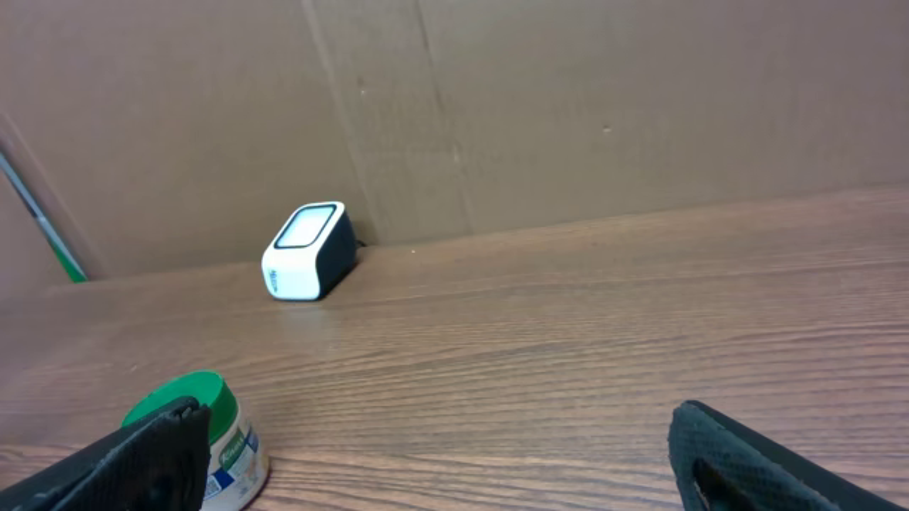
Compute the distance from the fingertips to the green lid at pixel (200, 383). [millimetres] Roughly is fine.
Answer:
about 285 mm
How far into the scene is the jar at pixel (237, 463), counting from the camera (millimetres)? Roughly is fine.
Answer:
about 306 mm
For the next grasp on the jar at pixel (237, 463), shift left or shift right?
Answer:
left
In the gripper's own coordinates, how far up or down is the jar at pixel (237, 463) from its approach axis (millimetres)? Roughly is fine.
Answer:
down 184 mm
